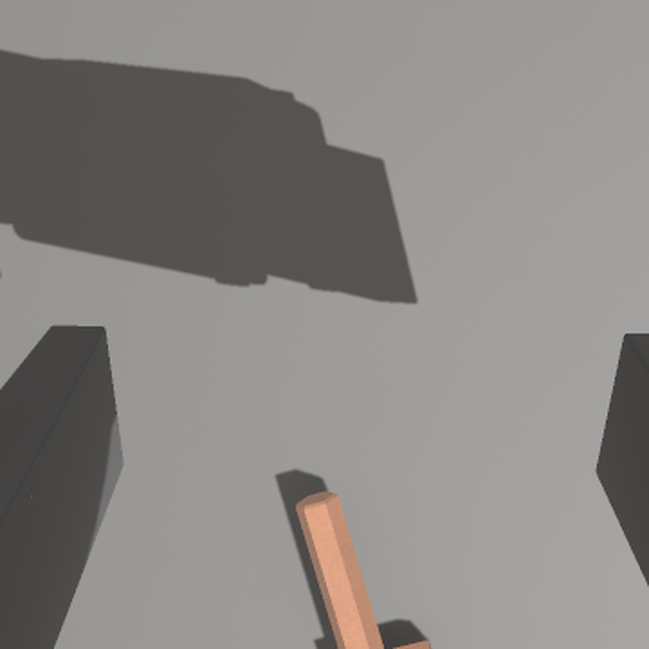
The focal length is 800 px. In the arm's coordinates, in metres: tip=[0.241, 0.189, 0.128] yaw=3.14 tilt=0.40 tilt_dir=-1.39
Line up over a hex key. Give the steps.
Hex key: pixel (339, 574)
Where the gripper would land: (370, 360)
Offset right in the image ≈ -0.004 m
Offset up in the image ≈ -0.036 m
Image right, in the arm's axes = (cos(yaw), sin(yaw)) = (cos(3.14), sin(3.14)) = (-1.000, 0.002)
Image up, in the arm's axes = (-sin(yaw), cos(yaw)) = (-0.002, -1.000)
Move = offset right × image right + offset up × image up = -0.004 × (-1.000, 0.002) + (-0.036) × (-0.002, -1.000) = (0.004, 0.036) m
Goal = tip + move = (0.241, 0.189) + (0.004, 0.036) = (0.245, 0.225) m
Distance to move = √(0.004² + 0.036²) = 0.036 m
Lined up before the move (within 0.02 m)? 0.036 ≥ 0.02, so no
